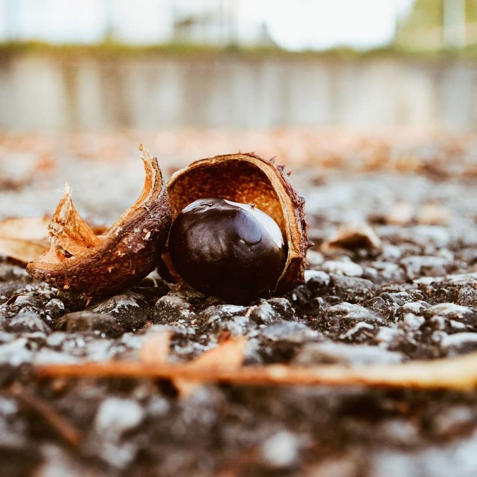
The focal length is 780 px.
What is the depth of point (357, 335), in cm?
20.1
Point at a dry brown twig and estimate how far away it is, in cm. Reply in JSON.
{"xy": [50, 416], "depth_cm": 16.5}
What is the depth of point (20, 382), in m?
0.177
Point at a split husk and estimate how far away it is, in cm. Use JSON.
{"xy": [108, 248], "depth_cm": 21.2}
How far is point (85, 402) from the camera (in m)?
0.169
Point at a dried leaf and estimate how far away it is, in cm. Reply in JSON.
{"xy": [353, 238], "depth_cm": 30.0}
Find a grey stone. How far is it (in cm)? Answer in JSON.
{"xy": [89, 323], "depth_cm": 20.2}
